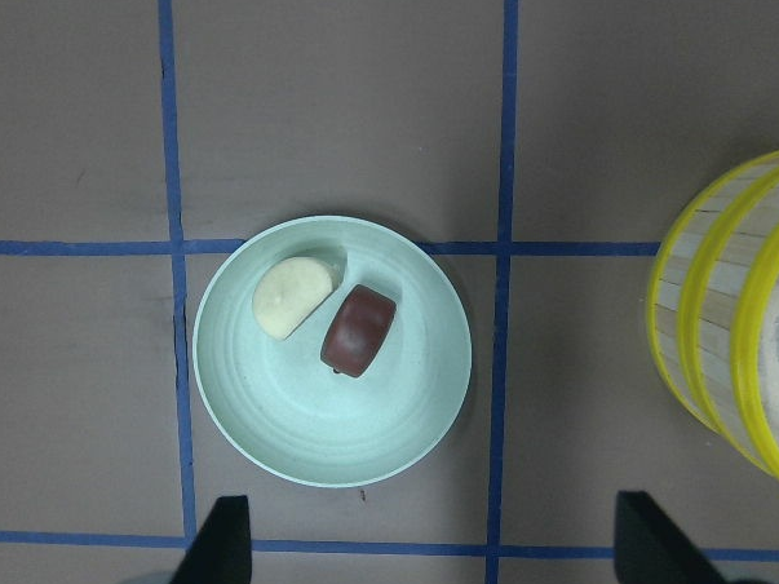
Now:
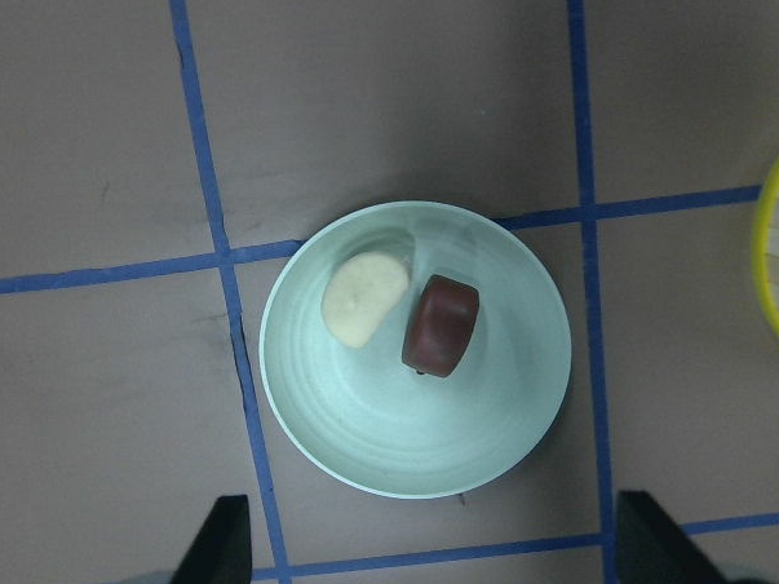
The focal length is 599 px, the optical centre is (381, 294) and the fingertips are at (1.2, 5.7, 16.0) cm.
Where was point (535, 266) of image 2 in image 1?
[448, 288]
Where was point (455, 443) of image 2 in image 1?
[361, 441]
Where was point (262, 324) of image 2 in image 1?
[199, 310]
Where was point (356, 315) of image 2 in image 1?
[281, 309]
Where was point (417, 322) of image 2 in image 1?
[336, 324]
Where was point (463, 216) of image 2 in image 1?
[389, 236]
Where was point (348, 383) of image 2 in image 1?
[272, 373]
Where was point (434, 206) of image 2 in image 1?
[364, 223]
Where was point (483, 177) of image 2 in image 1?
[415, 205]
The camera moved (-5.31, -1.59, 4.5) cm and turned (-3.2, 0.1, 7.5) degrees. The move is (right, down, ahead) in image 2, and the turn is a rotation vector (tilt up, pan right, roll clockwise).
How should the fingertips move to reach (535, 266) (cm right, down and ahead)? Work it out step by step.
In image 1: (448, 288)
Lens distortion: small
With the camera's turn undone = (448, 288) rotated by (3.2, -0.1, -7.5) degrees = (444, 246)
Disparity in x = 444 − 535 = -91 px
Pixels from centre = 444 − 381 = 63 px
Depth = (focal length × move right − pixels from centre × move ahead) ÷ disparity = (599 × (-5.31) − 63 × 4.5) ÷ (-91) = (-3180.69 − 283.5) ÷ (-91) = -3464.19 ÷ (-91) = 38.1 cm
Right of the camera = (x − centre x) × depth ÷ focal length = (535 − 381) × 38.1 ÷ 599 = 9.8 cm
Down from the camera = (y − centre y) × depth ÷ focal length = (266 − 294) × 38.1 ÷ 599 = -1.8 cm
From the fingertips = (right, down, depth) − fingertips = (9.8, -1.8, 38.1) − (1.2, 5.7, 16.0) = (8.6, -7.5, 22.1) cm
Would the fingertips close on that exact spot? no
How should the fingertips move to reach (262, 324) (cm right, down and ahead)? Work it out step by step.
In image 1: (199, 310)
Lens distortion: small
With the camera's turn undone = (199, 310) rotated by (3.2, -0.1, -7.5) degrees = (200, 300)
Disparity in x = 200 − 262 = -62 px
Pixels from centre = 200 − 381 = -181 px
Depth = (focal length × move right − pixels from centre × move ahead) ÷ disparity = (599 × (-5.31) − (-181) × 4.5) ÷ (-62) = (-3180.69 − (-814.5)) ÷ (-62) = -2366.19 ÷ (-62) = 38.2 cm
Right of the camera = (x − centre x) × depth ÷ focal length = (262 − 381) × 38.2 ÷ 599 = -7.6 cm
Down from the camera = (y − centre y) × depth ÷ focal length = (324 − 294) × 38.2 ÷ 599 = 1.9 cm
From the fingertips = (right, down, depth) − fingertips = (-7.6, 1.9, 38.2) − (1.2, 5.7, 16.0) = (-8.8, -3.8, 22.2) cm
Would the fingertips close on that exact spot? no
